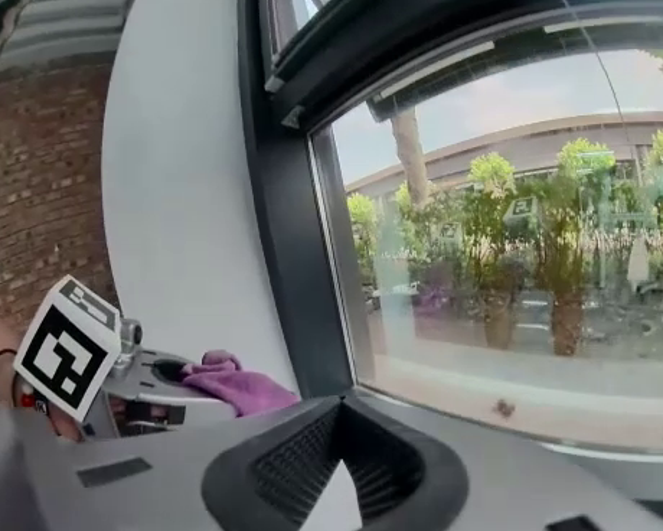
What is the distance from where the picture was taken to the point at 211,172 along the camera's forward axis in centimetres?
33.7

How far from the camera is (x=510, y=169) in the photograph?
0.222 meters

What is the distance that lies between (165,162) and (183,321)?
249 mm

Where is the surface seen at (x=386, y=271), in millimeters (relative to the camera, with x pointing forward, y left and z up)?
(393, -102, -11)

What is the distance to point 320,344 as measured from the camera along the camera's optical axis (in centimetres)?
41.7

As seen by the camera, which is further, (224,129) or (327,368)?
(327,368)

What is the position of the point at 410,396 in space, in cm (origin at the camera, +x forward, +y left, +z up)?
(37.9, -15.7, -26.3)

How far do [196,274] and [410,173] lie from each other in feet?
1.231

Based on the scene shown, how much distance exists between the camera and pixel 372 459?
0.226 ft

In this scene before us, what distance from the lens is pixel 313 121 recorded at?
38.5cm

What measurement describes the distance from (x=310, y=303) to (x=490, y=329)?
1.019 ft

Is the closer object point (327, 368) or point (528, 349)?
point (528, 349)

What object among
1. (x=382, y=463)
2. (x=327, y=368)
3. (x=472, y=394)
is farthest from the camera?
(x=327, y=368)

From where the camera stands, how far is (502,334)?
0.835ft

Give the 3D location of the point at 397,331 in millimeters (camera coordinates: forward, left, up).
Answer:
(397, -126, -126)

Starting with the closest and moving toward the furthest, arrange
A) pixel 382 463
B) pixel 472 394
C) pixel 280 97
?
pixel 382 463
pixel 472 394
pixel 280 97

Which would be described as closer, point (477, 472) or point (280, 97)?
point (477, 472)

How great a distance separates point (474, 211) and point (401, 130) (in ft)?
0.576

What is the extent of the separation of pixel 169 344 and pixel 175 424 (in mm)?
199

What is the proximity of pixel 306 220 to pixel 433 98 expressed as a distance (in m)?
0.294

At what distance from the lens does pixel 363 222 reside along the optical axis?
407 millimetres

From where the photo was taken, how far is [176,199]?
0.996ft

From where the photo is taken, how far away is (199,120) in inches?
12.27
